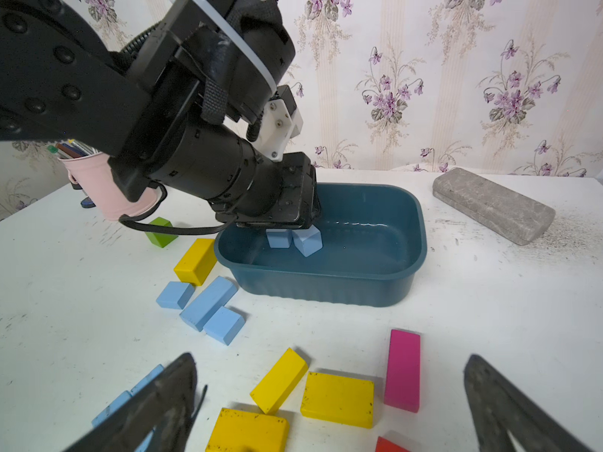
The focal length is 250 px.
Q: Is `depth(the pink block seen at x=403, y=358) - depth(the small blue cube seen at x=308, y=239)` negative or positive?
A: negative
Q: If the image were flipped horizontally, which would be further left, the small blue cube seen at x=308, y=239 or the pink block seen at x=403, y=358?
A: the pink block
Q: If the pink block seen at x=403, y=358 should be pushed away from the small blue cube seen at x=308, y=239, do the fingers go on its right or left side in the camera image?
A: left
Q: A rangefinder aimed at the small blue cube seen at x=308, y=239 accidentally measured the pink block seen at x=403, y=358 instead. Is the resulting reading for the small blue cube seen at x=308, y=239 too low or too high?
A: too low
